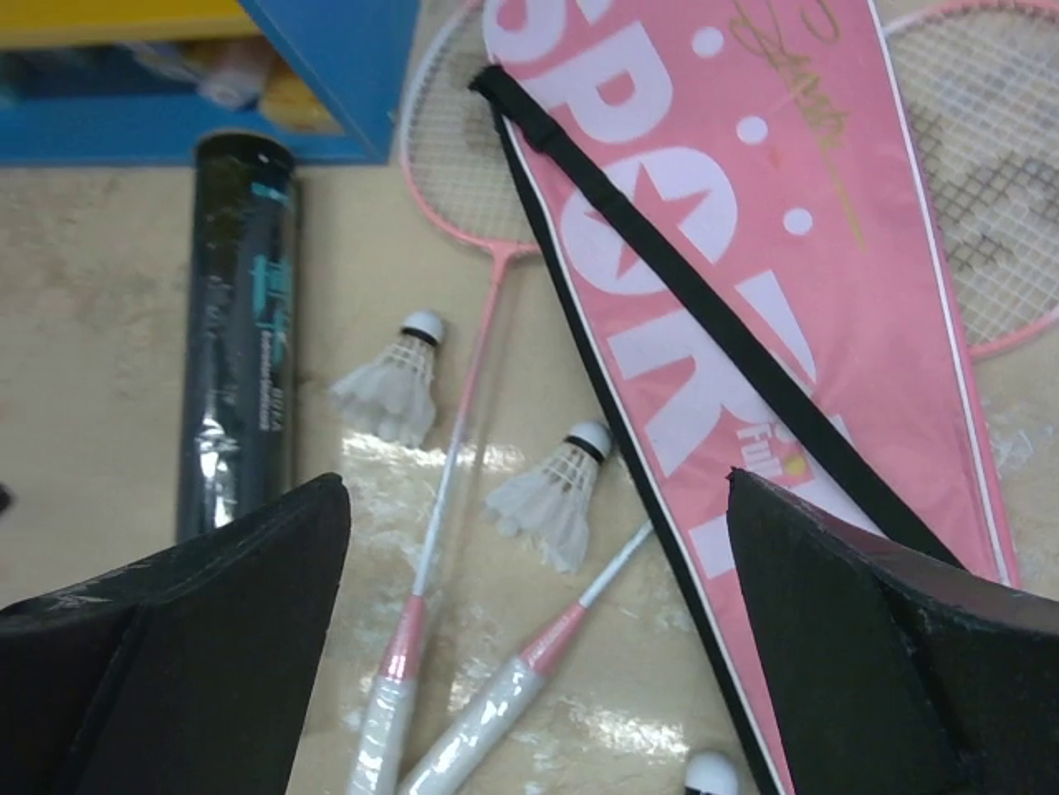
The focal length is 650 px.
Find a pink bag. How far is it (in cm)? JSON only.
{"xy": [745, 120], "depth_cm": 38.2}
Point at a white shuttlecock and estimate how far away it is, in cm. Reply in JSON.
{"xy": [384, 398], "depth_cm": 37.3}
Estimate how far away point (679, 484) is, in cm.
35.3
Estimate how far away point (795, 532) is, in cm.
10.9
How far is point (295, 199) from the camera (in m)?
0.48
